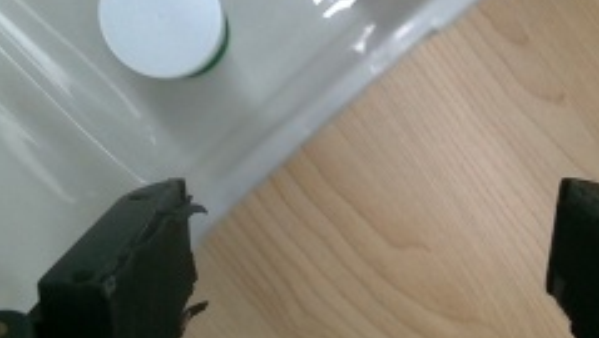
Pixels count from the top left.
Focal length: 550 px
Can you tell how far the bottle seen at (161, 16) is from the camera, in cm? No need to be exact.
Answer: 18 cm
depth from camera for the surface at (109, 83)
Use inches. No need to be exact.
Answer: 9 in
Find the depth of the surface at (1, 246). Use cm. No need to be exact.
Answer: 25 cm
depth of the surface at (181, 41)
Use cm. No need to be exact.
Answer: 19 cm
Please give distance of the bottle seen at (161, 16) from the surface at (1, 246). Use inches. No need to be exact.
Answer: 6 in
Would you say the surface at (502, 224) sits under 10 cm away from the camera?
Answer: no
